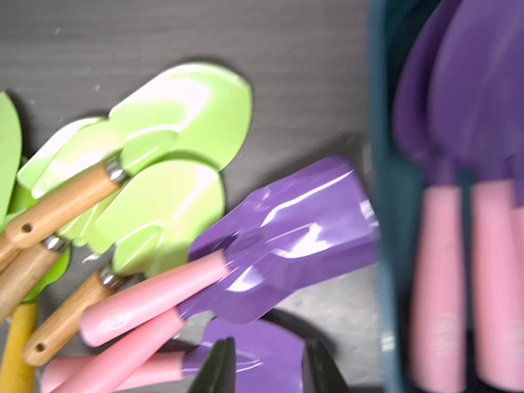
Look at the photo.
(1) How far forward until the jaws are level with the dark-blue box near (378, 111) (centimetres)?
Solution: approx. 7.3 centimeters
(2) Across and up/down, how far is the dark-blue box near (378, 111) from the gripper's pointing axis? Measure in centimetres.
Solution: 4.4 centimeters to the right, 5.0 centimeters up
